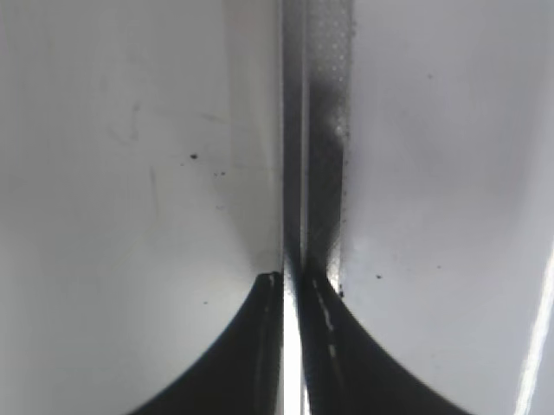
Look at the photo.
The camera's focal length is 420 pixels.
Q: What's the range from the camera to the blackboard located at [325, 130]?
A: I'd say 4.1 inches.
Q: Camera-to-spot at [244, 239] range?
A: The spot at [244, 239] sits about 4.6 inches away.
Q: How far is the spot at [258, 124] from where the picture was taken?
A: Depth: 4.1 inches.
